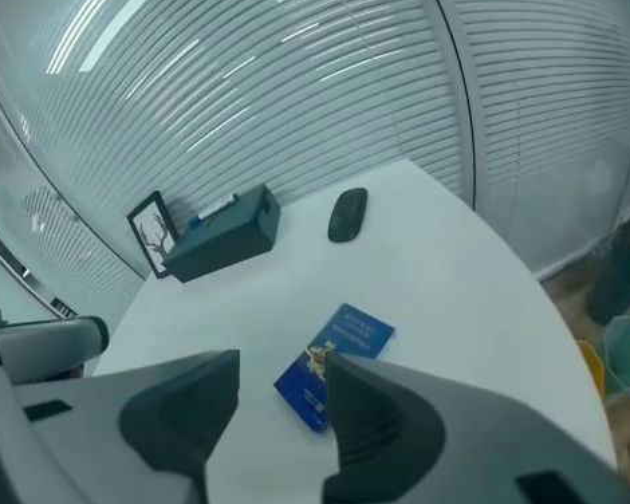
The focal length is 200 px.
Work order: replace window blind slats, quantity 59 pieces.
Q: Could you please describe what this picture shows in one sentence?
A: A gripper reaches over a white table holding a blue packet, a dark computer mouse, a dark box and a framed picture, with window blinds behind.
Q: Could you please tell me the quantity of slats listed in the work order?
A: 59 pieces
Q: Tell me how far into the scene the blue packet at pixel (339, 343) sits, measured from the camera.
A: 164 millimetres
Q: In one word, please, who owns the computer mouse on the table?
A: Unknown
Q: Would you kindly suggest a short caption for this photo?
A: Gripper above a white table
